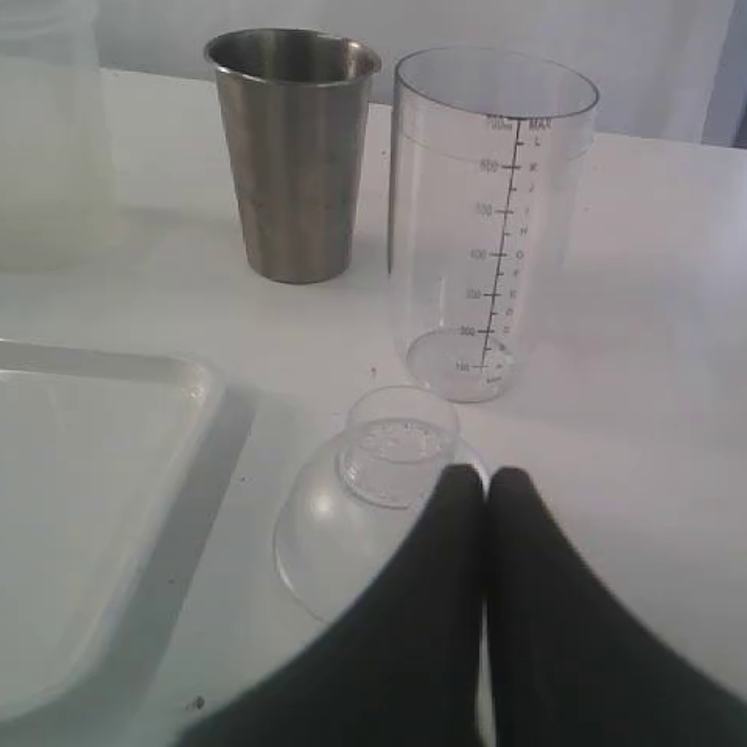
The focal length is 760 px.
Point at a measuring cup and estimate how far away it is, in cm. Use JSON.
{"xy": [490, 123], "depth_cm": 27.9}
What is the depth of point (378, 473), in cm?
28.6
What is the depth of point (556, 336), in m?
0.445
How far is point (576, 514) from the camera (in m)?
0.337
